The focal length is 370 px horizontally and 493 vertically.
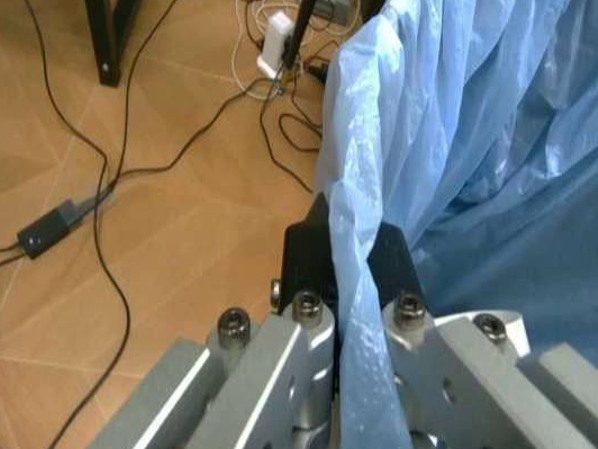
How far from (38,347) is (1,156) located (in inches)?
16.65

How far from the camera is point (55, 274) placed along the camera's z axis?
2.822 ft

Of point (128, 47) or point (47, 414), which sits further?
point (128, 47)

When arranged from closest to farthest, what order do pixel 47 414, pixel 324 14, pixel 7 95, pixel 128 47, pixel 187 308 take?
pixel 47 414 < pixel 187 308 < pixel 7 95 < pixel 128 47 < pixel 324 14

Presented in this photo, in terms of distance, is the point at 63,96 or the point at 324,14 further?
the point at 324,14

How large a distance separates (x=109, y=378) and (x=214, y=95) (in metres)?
0.717

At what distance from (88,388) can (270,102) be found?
82.2cm

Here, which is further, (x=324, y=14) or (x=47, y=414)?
(x=324, y=14)

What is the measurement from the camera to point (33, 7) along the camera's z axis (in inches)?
46.82

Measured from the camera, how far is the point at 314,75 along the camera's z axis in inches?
54.01

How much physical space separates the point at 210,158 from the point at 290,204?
0.262m

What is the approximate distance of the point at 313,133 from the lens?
124.4 centimetres

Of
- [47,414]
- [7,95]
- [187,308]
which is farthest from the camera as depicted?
[7,95]

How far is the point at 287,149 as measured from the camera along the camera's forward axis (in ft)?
3.902

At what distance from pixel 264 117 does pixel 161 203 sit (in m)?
0.410

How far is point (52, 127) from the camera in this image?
40.18 inches

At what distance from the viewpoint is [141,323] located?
0.859m

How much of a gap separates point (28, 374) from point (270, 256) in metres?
0.566

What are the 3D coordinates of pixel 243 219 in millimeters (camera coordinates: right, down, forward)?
(-156, -9, 1039)

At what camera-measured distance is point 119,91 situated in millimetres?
1127

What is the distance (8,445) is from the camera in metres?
0.711

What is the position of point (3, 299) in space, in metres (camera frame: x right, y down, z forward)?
(-0.649, 0.124, 0.814)

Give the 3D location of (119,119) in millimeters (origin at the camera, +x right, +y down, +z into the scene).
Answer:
(-528, -231, 1081)
